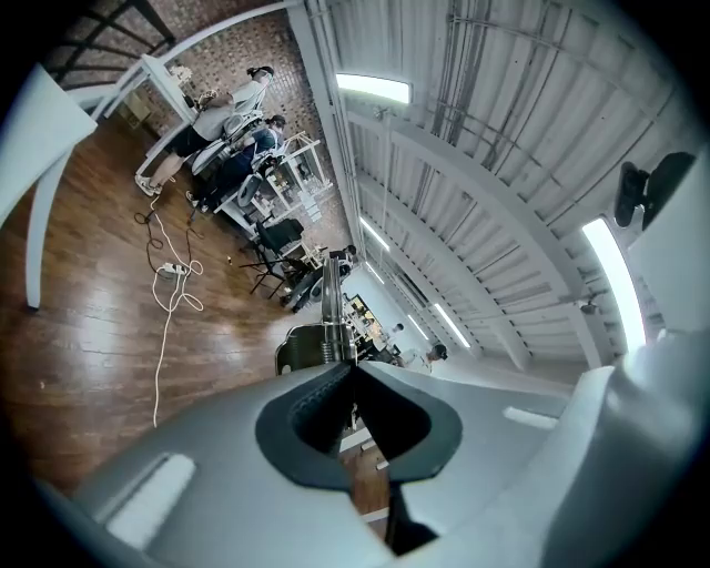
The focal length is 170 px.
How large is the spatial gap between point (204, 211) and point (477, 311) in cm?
513.8

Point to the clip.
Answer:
(330, 311)

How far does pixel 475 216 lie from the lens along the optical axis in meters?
1.926

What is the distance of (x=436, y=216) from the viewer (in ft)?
8.671

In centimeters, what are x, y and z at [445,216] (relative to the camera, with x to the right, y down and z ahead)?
(152.5, -104.3, 245.0)

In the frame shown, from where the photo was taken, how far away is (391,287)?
535.0 cm

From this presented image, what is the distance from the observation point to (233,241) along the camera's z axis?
2250mm

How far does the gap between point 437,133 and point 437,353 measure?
2.717 meters

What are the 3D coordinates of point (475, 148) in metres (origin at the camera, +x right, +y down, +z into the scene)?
(1.335, -1.439, 1.290)

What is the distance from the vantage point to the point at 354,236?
5626 millimetres

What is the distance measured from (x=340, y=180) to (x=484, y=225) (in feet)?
10.768

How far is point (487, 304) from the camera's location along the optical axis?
2451mm

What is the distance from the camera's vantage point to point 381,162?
9.454 ft

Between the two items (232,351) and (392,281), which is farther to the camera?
(392,281)

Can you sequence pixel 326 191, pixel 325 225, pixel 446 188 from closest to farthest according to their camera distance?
pixel 446 188 → pixel 326 191 → pixel 325 225

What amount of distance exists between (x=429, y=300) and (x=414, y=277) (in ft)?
2.453

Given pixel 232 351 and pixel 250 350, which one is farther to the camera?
pixel 250 350

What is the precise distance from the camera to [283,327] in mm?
2184
